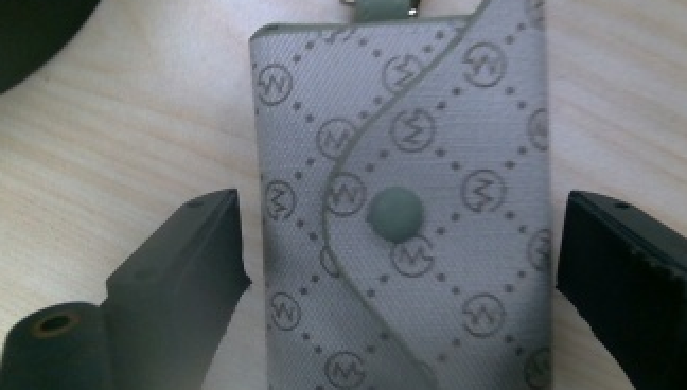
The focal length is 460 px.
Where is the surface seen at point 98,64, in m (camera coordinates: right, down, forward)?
(-0.063, -0.034, 0.120)

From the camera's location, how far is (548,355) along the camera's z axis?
3.59 inches

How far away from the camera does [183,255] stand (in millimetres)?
72

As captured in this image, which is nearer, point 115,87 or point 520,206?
point 520,206

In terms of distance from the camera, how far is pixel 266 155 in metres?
0.098

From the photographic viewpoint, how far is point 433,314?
0.285ft

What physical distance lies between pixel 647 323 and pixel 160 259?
2.90 inches

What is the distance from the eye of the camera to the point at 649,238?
6.9cm

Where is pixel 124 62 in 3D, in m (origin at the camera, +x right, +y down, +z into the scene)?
(-0.056, -0.034, 0.119)

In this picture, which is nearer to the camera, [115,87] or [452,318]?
[452,318]

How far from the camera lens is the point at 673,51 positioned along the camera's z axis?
0.104 metres

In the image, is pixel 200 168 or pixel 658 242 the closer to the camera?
pixel 658 242

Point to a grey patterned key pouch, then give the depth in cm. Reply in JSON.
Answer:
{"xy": [403, 242], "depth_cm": 8.7}

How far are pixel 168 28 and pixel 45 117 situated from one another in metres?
0.041

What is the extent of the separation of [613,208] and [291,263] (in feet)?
0.204

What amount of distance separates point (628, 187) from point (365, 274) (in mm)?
69

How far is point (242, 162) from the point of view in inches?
4.62

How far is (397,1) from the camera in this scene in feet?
0.325
